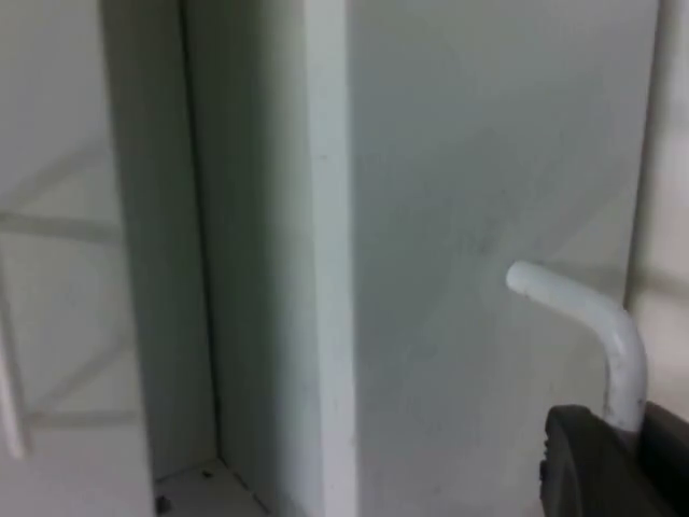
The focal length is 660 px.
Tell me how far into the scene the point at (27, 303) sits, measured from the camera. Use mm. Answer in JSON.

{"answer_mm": 199}

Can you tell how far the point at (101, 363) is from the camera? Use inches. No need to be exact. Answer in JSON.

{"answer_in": 8}

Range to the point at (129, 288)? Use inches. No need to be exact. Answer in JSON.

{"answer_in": 8}

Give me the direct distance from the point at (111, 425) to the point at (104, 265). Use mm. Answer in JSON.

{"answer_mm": 56}

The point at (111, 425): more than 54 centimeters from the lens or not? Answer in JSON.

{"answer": false}

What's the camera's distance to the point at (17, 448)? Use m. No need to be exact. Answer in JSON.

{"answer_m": 0.21}

